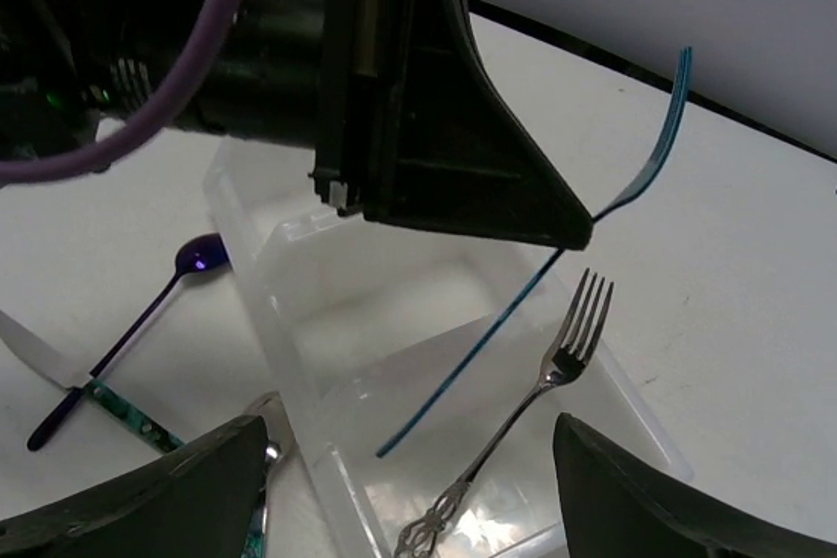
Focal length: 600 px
Is the silver fork less than 83 millimetres from the gripper's fingertips? (yes/no)
No.
Where is the green-handled knife seen at (31, 349) left-right relative to the gripper fingers, and how far, in mm? No need to be exact. Use signs: + is right.
-288
By how much should the gripper move forward to bring its tips level with the green-handled knife seen at (31, 349), in mm? No need to be exact.
195
